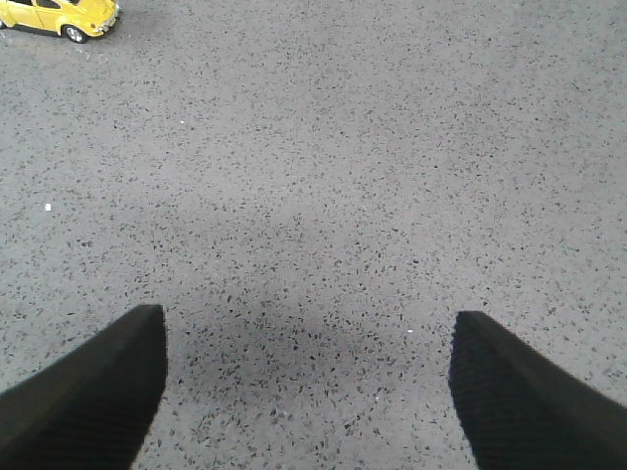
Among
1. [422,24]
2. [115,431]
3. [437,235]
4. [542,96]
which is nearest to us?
[115,431]

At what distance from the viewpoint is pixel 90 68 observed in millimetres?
369

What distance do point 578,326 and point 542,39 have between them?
0.797ft

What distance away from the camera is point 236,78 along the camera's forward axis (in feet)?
1.204

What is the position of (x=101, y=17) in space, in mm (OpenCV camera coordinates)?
(-159, -164, 367)

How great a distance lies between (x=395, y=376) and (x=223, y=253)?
0.122 m

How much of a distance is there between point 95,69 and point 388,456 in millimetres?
332

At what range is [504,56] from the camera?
0.386 meters

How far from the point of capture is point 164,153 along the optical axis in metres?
0.331

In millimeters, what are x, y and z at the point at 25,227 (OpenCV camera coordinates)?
(-176, -5, 301)

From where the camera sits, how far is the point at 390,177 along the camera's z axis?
0.326 meters

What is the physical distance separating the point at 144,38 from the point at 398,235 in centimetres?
25.6

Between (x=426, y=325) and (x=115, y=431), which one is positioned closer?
(x=115, y=431)

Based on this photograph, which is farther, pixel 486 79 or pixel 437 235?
pixel 486 79

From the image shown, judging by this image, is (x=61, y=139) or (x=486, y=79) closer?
(x=61, y=139)

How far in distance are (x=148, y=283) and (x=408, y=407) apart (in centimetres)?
16.0

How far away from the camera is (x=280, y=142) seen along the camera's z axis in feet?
1.109

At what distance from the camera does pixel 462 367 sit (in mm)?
112

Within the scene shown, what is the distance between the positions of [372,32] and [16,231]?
0.971ft

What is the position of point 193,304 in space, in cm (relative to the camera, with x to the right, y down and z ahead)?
(-6.8, 4.0, 28.0)

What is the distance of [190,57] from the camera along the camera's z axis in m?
0.377

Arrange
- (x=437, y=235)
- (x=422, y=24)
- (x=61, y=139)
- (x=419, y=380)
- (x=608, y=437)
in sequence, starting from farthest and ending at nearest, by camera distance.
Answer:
1. (x=422, y=24)
2. (x=61, y=139)
3. (x=437, y=235)
4. (x=419, y=380)
5. (x=608, y=437)

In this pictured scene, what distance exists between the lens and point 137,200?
12.29 inches
